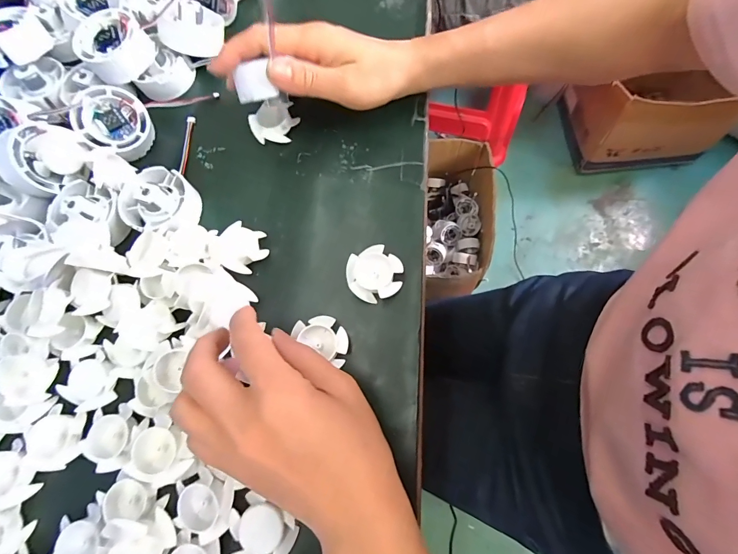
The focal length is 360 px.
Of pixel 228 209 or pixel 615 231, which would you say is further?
pixel 615 231

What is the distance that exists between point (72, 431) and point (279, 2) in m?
0.437

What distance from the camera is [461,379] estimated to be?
0.492m

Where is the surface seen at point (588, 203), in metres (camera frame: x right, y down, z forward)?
(0.645, -0.216, 1.060)

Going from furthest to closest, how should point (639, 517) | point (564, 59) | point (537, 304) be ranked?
point (537, 304) → point (564, 59) → point (639, 517)

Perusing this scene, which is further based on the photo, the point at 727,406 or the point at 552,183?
the point at 552,183

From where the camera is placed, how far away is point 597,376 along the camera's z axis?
285mm

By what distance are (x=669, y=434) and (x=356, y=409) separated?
179 mm

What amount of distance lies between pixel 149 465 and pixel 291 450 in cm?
12.2

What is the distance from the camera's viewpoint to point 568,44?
273 mm

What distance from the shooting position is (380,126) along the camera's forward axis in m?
0.310

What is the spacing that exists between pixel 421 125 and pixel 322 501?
0.923 ft

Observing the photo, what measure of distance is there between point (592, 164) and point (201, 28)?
106.3 centimetres

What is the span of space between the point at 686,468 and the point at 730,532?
31mm

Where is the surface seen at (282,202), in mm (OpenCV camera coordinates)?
(-71, -61, 296)

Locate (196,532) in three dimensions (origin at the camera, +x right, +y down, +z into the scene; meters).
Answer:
(-0.105, 0.156, 0.220)

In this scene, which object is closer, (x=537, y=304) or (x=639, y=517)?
(x=639, y=517)

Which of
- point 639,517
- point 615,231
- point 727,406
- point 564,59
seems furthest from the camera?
point 615,231

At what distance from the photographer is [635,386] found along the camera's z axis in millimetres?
242

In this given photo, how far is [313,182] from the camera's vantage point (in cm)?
29.6

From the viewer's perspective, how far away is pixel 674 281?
0.229 m

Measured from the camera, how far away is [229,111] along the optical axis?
328 mm

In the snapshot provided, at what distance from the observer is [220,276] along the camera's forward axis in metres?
0.258
